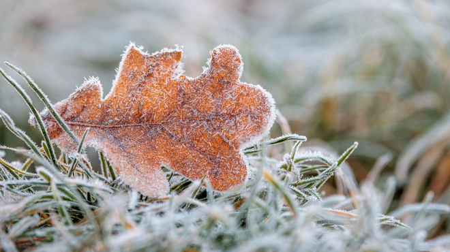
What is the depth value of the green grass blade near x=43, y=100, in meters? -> 0.151 m
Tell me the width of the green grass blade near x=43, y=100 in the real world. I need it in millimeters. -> 2 mm
